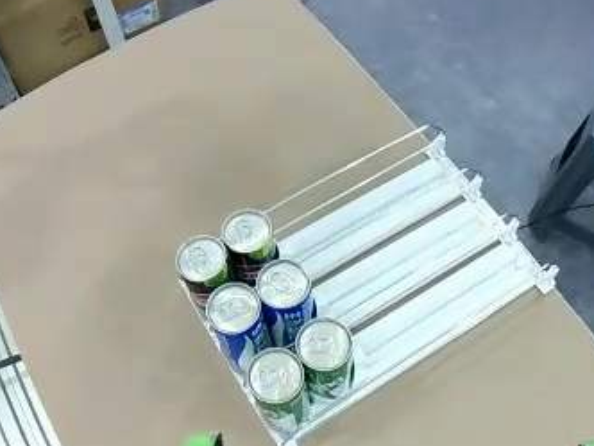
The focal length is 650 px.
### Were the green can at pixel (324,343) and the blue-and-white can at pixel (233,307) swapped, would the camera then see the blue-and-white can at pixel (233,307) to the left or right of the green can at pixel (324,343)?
right

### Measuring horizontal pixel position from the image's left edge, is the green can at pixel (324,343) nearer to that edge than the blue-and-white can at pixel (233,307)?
no

